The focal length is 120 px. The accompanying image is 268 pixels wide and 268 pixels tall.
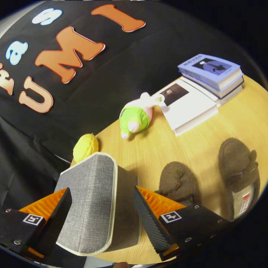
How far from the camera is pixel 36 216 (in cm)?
4.8

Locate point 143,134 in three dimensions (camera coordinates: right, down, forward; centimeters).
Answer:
(3.7, 0.1, 48.2)

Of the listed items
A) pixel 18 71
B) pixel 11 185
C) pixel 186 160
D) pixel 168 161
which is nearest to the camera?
pixel 186 160

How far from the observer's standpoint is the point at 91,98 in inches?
27.76

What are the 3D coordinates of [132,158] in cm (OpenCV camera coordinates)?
(-0.5, 10.0, 42.8)

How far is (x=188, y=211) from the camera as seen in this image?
7.3 centimetres

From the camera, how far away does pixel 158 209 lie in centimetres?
9.2

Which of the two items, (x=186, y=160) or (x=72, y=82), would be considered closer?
(x=186, y=160)

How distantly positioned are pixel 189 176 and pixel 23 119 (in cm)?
122.5

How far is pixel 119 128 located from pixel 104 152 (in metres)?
0.17

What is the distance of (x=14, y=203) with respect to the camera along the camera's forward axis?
1.510 feet

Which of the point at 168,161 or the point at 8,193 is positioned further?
the point at 8,193

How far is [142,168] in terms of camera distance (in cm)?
36.4

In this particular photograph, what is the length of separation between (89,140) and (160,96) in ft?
1.34

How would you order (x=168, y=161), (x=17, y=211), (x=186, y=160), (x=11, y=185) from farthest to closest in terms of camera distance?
(x=11, y=185), (x=168, y=161), (x=186, y=160), (x=17, y=211)

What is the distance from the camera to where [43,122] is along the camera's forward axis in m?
0.80

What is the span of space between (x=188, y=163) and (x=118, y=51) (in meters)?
0.65

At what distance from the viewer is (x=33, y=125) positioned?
2.670ft

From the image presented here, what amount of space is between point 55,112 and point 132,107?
2.195 feet

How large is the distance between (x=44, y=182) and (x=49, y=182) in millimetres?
52

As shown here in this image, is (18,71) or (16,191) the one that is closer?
(18,71)

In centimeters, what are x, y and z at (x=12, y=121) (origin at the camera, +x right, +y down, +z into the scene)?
(-114.6, -16.5, 73.5)

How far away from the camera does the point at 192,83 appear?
417 mm
